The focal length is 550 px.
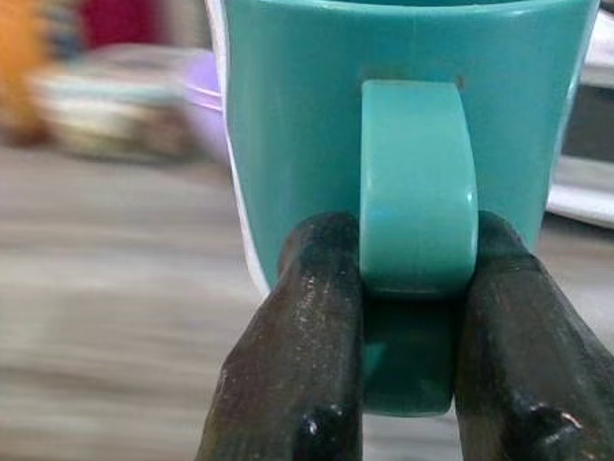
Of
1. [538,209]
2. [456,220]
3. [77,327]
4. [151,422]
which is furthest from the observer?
[77,327]

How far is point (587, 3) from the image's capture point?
9.6cm

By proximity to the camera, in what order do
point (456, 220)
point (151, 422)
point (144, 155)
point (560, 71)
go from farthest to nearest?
point (144, 155) > point (151, 422) > point (560, 71) > point (456, 220)

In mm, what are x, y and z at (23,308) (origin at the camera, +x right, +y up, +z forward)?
(-129, -36, 264)

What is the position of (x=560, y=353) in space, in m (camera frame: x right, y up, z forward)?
(0.028, -0.014, 0.058)

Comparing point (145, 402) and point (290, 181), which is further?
point (145, 402)

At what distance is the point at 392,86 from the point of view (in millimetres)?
87

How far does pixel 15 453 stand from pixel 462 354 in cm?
17.6

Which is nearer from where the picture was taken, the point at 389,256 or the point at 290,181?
the point at 389,256

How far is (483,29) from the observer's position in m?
0.084

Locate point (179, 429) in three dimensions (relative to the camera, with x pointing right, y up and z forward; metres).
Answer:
(-0.045, -0.070, 0.199)

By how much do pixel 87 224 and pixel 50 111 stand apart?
113 millimetres

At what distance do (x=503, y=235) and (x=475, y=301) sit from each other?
16mm

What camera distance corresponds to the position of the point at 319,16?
3.42 inches

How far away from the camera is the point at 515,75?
3.58 inches

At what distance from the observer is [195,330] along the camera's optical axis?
250 mm

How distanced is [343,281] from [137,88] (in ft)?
1.180

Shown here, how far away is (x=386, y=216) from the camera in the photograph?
0.070 metres

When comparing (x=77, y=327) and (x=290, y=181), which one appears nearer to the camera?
(x=290, y=181)

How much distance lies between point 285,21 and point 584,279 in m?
0.253

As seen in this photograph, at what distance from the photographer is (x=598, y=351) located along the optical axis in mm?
61

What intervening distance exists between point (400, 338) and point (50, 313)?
0.226m

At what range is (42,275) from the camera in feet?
0.947
